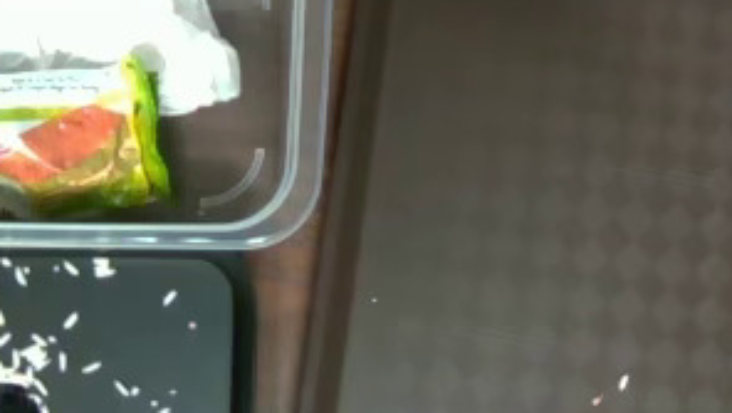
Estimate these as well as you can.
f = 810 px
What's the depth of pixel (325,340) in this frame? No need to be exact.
Pixel (325,340) sits about 31 centimeters away.
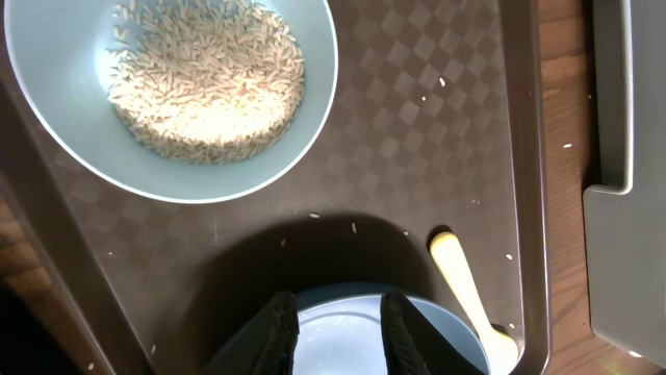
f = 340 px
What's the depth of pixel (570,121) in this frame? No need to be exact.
Pixel (570,121) sits about 25 centimeters away.
